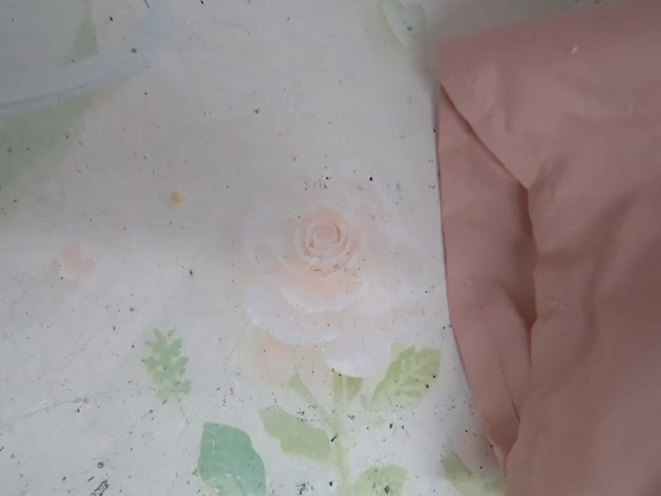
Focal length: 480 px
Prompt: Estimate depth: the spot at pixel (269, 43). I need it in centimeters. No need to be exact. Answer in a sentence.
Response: The spot at pixel (269, 43) is at a depth of 30 cm.

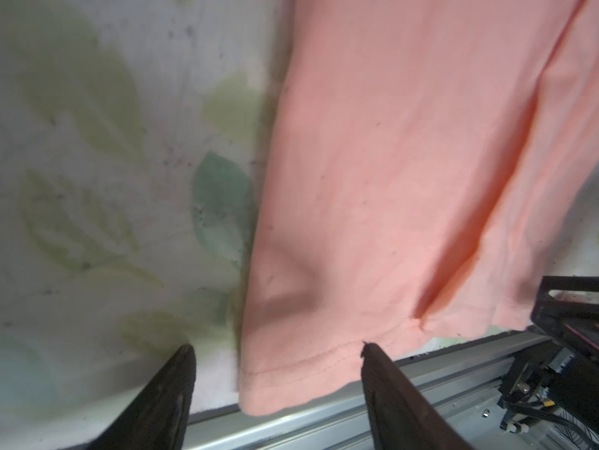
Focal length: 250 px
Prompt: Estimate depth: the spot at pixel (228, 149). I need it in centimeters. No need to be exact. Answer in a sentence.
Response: The spot at pixel (228, 149) is at a depth of 8 cm.

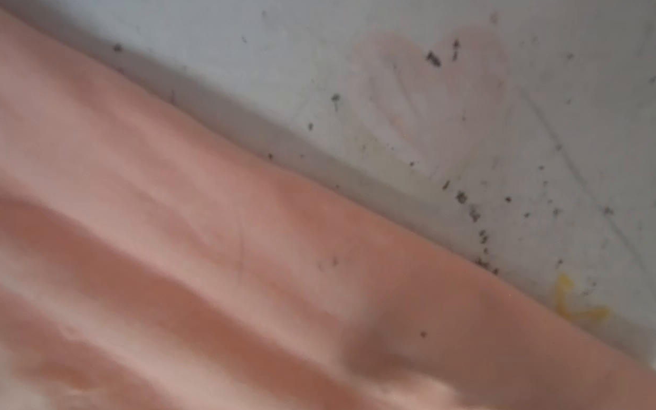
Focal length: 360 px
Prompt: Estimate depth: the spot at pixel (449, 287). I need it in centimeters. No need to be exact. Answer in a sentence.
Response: The spot at pixel (449, 287) is at a depth of 9 cm.

